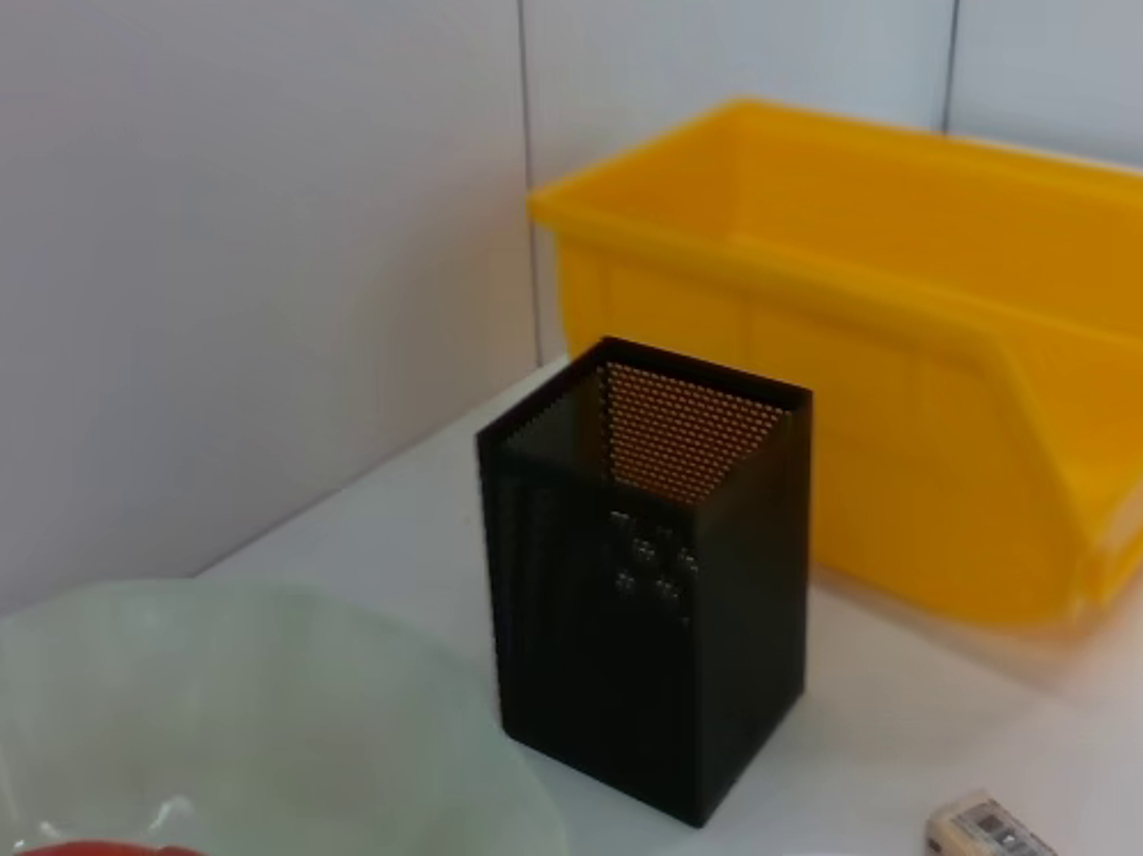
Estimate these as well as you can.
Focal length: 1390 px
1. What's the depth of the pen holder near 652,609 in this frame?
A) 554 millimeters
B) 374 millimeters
B) 374 millimeters
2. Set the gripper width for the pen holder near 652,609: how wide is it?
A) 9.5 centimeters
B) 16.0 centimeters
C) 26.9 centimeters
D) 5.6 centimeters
A) 9.5 centimeters
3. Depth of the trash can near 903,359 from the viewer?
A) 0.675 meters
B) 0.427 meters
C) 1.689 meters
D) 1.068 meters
B) 0.427 meters
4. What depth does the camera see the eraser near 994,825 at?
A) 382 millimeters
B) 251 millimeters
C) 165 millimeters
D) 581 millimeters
A) 382 millimeters
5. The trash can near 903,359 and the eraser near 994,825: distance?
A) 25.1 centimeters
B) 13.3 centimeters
B) 13.3 centimeters
